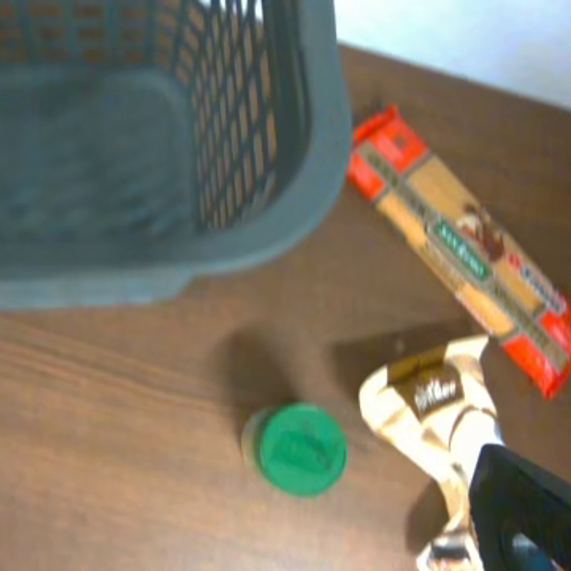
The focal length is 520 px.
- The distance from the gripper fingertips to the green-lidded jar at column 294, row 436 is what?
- ~302 mm
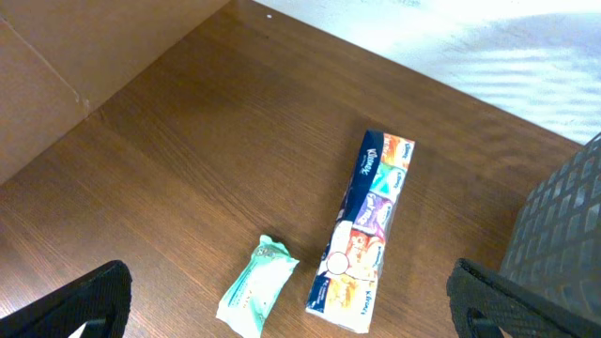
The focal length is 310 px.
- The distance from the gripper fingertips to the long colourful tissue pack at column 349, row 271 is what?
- ~284 mm
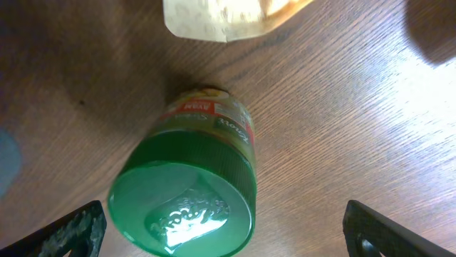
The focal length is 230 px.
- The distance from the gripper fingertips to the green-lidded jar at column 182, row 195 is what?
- ~19 mm
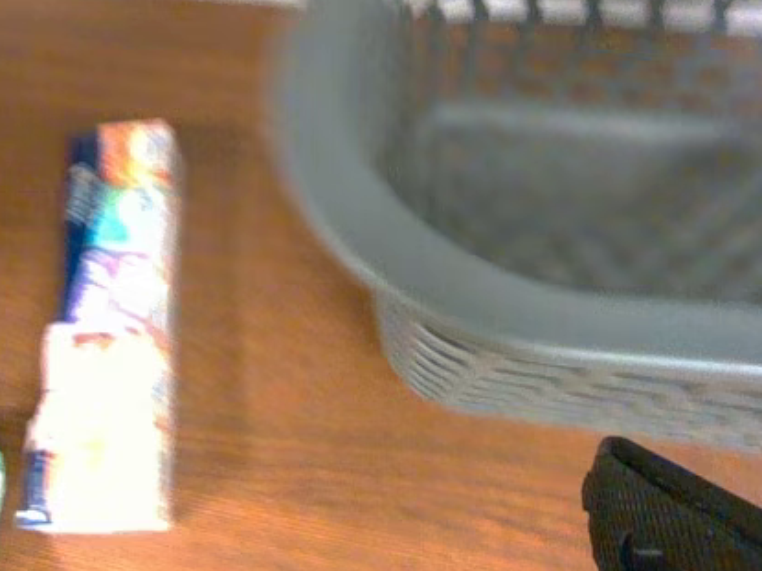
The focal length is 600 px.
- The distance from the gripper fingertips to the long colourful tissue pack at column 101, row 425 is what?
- ~270 mm
